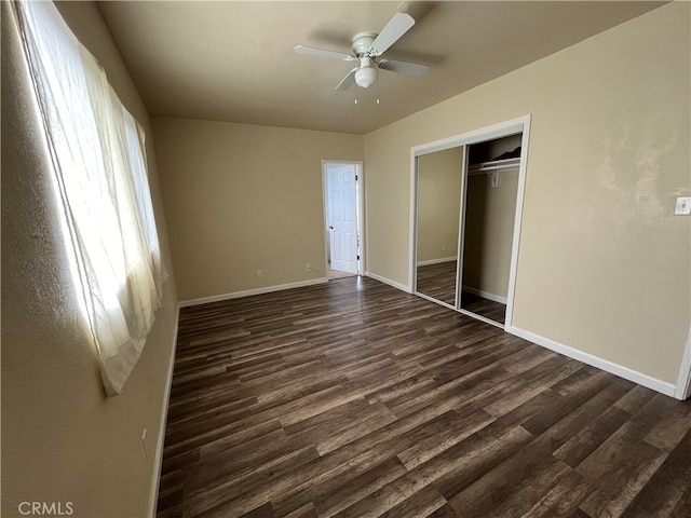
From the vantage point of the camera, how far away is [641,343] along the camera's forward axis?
2.06 m

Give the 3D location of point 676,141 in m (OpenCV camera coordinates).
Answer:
(2.12, -0.75, 1.77)

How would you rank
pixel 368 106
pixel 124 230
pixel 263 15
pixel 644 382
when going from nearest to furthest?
pixel 124 230
pixel 263 15
pixel 644 382
pixel 368 106

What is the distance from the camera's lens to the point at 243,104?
3156 mm

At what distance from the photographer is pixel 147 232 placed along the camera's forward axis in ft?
6.78

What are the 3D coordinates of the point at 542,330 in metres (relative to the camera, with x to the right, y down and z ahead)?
(1.89, 0.69, 2.65)

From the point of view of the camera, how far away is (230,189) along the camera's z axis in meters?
4.04

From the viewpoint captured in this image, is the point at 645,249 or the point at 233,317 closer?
the point at 645,249

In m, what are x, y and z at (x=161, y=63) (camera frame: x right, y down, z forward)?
(-1.48, -1.58, 2.22)

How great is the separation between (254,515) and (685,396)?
286 centimetres

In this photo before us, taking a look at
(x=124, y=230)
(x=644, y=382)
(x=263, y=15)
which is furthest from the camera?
(x=644, y=382)

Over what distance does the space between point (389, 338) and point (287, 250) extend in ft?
7.91

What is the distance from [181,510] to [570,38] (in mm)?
3834

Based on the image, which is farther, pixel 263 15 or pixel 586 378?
pixel 586 378

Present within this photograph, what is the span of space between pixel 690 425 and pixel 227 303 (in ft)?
14.9

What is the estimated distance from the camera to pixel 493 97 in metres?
2.76

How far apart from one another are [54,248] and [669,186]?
10.3 feet

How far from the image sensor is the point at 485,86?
9.25 feet

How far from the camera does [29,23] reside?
687 mm

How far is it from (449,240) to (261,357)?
3.56 metres

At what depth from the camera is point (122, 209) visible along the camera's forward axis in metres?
1.38

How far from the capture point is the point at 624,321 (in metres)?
2.12

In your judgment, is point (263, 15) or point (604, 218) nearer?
point (263, 15)
